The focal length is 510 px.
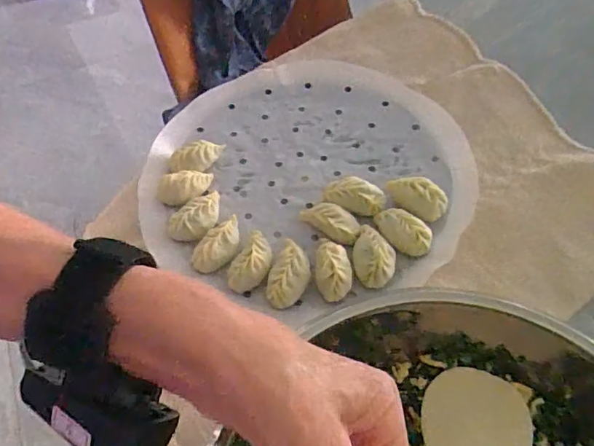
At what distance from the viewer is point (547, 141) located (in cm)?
46.5

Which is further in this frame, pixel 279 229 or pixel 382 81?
pixel 382 81

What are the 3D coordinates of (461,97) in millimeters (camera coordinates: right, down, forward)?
(166, -127, 513)

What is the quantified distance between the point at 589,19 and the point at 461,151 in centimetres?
27.1

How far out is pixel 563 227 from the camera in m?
0.413

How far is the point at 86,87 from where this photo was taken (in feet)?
5.549

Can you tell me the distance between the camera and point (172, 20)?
37.23 inches

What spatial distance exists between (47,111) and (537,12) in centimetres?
162.2

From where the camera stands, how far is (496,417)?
1.012 feet

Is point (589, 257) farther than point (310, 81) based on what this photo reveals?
No

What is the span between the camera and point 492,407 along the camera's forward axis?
1.025ft

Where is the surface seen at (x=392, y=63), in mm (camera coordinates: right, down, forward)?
(99, -165, 526)

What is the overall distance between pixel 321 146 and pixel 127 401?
318 mm

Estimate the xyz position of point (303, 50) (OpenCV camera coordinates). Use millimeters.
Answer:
(8, -188, 556)

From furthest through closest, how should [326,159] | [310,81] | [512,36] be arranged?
[512,36]
[310,81]
[326,159]

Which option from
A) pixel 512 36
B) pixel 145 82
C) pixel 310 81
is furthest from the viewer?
pixel 145 82

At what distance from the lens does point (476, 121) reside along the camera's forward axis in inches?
19.23

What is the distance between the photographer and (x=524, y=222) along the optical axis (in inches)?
16.49

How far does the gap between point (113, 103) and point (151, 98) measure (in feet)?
0.513

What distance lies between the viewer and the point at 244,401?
182mm

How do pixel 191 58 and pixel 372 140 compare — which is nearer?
pixel 372 140

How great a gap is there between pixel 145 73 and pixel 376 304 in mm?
1519

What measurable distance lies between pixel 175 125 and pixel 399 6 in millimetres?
289
